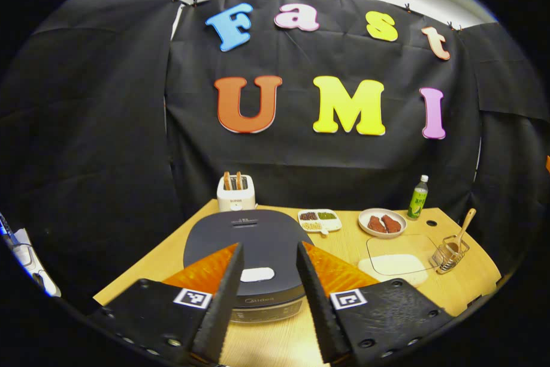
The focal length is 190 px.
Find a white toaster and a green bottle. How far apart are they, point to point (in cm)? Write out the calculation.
White toaster: at (236, 192), depth ≈ 60.6 cm
Green bottle: at (417, 197), depth ≈ 62.3 cm
Gap in the image plane ≈ 71.9 cm
Depth gap = 62.3 - 60.6 = 1.7 cm
Straight-line distance = sqrt(gap in the image plane^2 + depth gap^2) = sqrt(71.9^2 + 1.7^2) = 71.9 cm
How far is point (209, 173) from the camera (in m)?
0.950
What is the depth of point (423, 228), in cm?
56.3
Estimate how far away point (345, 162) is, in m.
0.877
